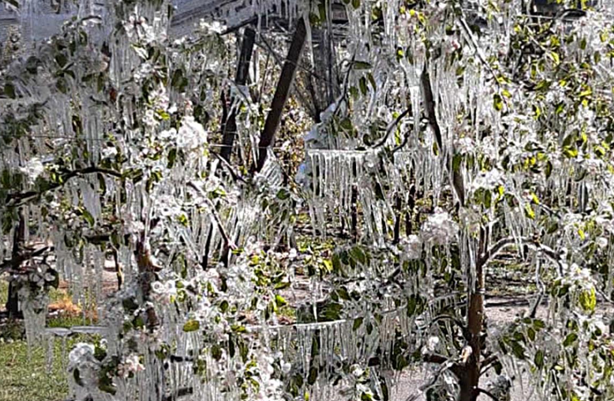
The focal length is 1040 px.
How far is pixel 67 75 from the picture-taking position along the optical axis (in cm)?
226

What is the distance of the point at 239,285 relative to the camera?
90.0 inches

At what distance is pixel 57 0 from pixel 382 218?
900 millimetres

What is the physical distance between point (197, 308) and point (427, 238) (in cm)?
53

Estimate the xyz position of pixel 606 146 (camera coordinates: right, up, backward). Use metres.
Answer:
(0.78, 0.14, -2.69)

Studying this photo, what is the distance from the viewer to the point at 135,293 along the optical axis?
7.20 ft

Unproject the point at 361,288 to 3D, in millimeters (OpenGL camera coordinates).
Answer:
(128, -209, -2462)

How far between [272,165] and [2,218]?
78cm

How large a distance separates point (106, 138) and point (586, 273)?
1104 millimetres

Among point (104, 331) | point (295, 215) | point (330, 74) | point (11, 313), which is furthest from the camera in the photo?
point (11, 313)

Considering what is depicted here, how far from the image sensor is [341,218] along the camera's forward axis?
2601 millimetres

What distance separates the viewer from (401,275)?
251cm

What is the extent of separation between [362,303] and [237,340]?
36 centimetres

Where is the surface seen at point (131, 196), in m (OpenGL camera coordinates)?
(-0.37, 0.01, -2.23)

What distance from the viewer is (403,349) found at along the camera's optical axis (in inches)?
99.9

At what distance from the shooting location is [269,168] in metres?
2.74

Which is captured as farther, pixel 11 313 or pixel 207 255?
pixel 11 313

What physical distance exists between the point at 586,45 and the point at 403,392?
468 cm

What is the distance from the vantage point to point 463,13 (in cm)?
245

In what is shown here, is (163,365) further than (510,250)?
No

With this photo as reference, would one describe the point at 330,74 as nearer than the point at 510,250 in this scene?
No

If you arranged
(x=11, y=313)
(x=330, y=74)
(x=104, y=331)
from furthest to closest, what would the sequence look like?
1. (x=11, y=313)
2. (x=330, y=74)
3. (x=104, y=331)

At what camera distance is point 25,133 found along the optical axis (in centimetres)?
225
